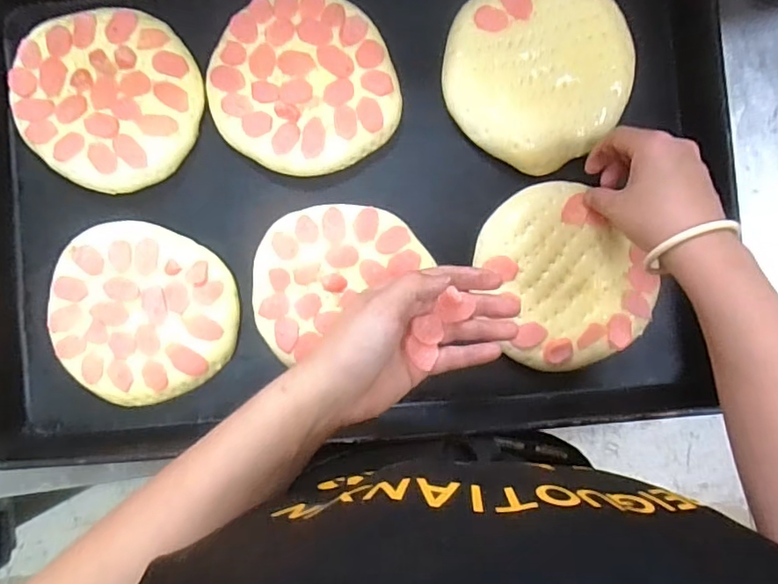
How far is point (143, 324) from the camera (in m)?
0.44
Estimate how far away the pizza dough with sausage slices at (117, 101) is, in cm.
46.2
